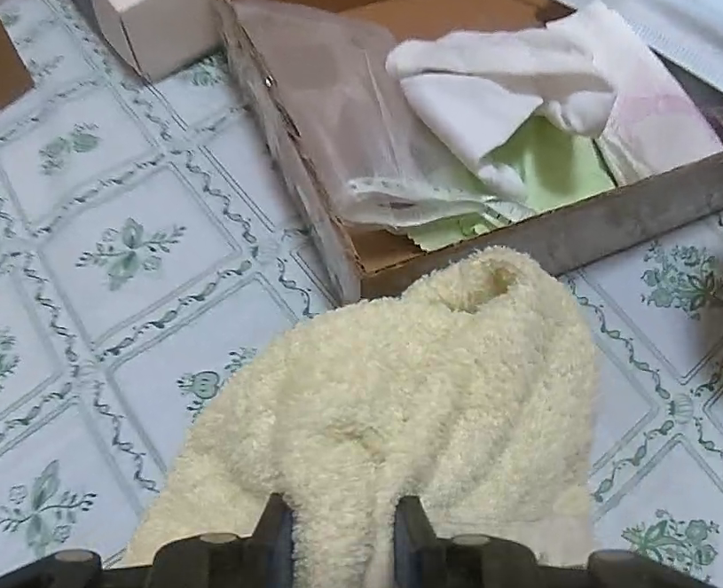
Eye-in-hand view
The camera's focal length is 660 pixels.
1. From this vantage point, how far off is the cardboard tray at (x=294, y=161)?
267 millimeters or so.
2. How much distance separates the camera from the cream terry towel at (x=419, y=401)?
Depth: 159 millimeters.
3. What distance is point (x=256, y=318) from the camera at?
Point (x=256, y=318) sits about 283 millimeters away.
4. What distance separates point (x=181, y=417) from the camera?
Somewhere near 262 millimeters.
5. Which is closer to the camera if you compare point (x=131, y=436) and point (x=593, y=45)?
Point (x=131, y=436) is closest.
